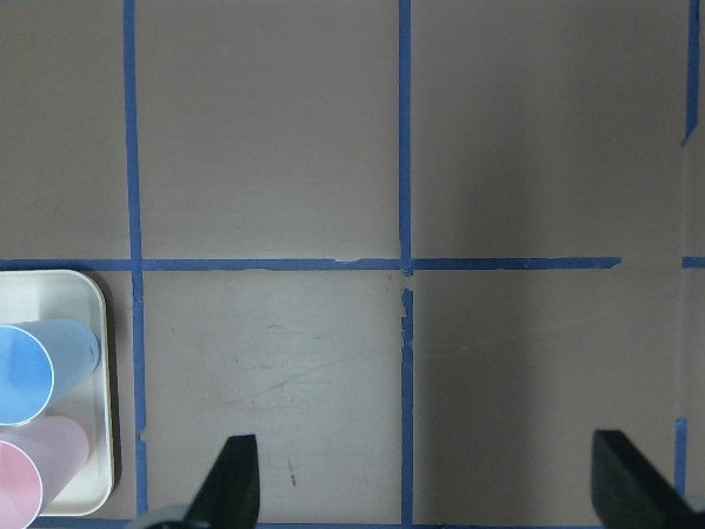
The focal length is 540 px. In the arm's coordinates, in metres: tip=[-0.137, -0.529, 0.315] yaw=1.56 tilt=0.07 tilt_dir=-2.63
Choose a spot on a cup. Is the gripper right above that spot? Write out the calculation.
Cup: at (48, 355)
Where the gripper would land: (406, 296)
Gap right in the image ~ -0.275 m
Gap up in the image ~ -0.035 m
Image right, in the arm's axes = (cos(yaw), sin(yaw)) = (cos(1.56), sin(1.56)) = (0.011, 1.000)
Image up, in the arm's axes = (-sin(yaw), cos(yaw)) = (-1.000, 0.011)
Move = gap right * image right + gap up * image up = -0.275 * (0.011, 1.000) + (-0.035) * (-1.000, 0.011) = (0.032, -0.275) m
New position = tip + move = (-0.137, -0.529) + (0.032, -0.275) = (-0.105, -0.804) m
Length of the move = sqrt(0.032**2 + (-0.275)**2) = 0.277 m
Lined up (within 0.02 m)? 0.277 >= 0.02, so no
